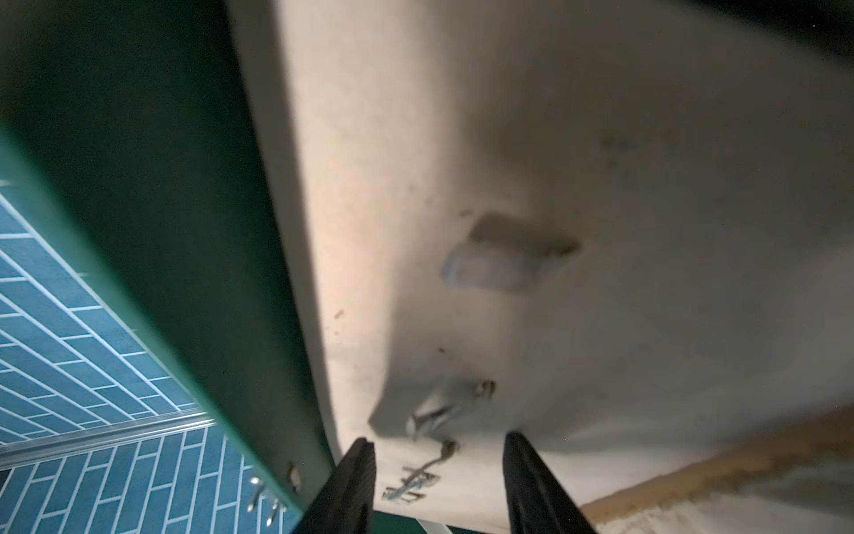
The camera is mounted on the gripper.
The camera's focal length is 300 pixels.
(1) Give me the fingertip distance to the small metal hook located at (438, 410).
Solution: 1.7cm
